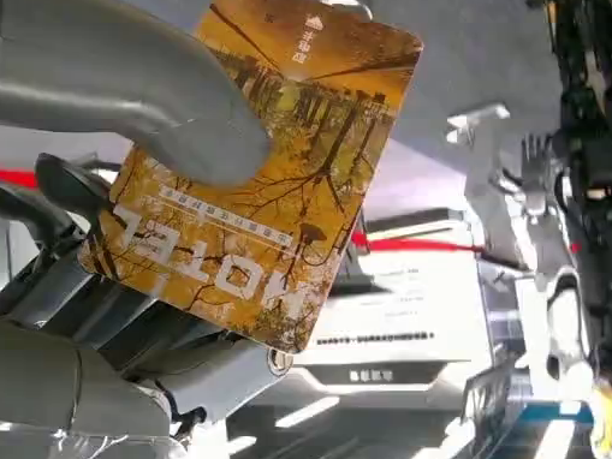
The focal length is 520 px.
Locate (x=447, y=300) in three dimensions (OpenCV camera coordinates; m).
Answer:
(1.801, 0.927, 6.950)

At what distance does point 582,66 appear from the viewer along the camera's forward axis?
1.909m

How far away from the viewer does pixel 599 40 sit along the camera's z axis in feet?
6.405

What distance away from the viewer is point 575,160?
183.9 cm

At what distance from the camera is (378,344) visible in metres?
7.350

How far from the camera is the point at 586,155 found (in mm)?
1821

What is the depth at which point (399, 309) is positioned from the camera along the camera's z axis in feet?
23.712

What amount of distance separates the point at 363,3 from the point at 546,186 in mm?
953

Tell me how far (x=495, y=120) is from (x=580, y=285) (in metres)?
1.894

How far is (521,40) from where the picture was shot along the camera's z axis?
2.515 m

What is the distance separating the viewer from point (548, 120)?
3.662 meters

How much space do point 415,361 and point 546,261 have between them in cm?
563.1

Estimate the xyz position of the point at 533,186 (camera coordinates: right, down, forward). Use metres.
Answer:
(0.742, -0.141, 1.815)

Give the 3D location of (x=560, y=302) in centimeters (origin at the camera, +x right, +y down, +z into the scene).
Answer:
(80.5, 23.3, 175.5)

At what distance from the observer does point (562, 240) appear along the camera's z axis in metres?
1.762
